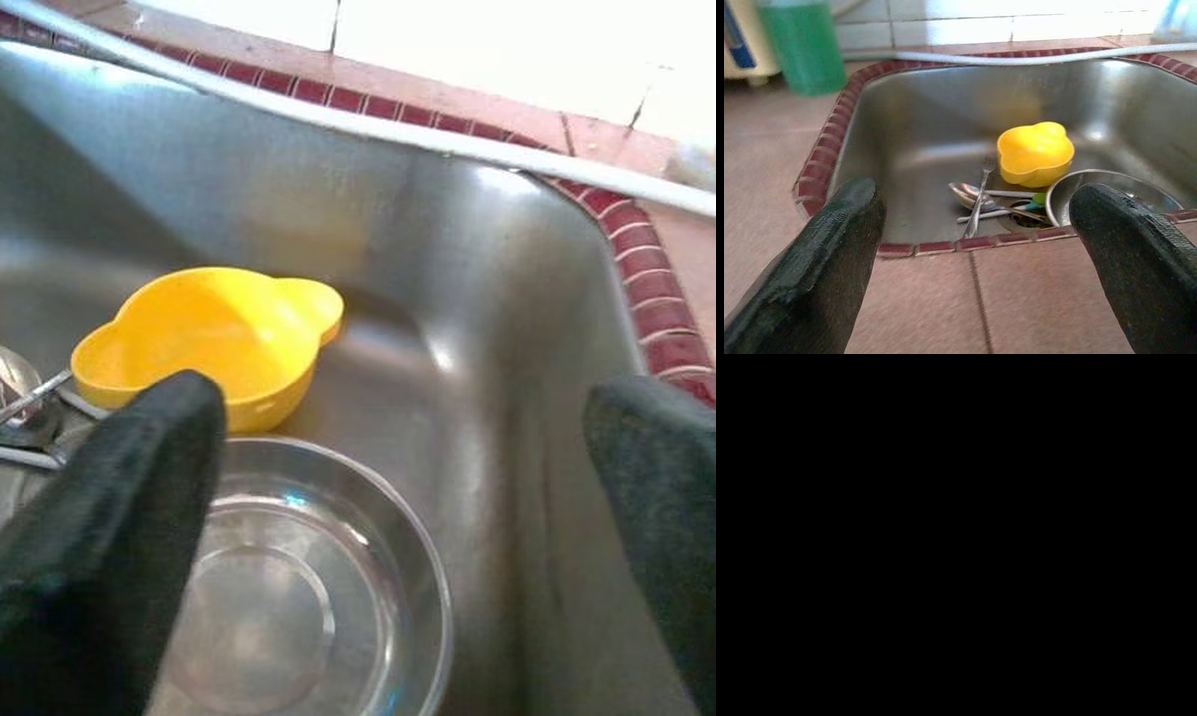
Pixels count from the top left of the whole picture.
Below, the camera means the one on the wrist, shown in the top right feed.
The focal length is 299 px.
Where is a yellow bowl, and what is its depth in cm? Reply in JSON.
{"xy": [1034, 153], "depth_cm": 42.2}
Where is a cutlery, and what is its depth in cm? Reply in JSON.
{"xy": [979, 200], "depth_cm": 39.1}
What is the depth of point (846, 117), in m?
0.28
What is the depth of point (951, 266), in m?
0.14
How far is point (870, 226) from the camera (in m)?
0.08
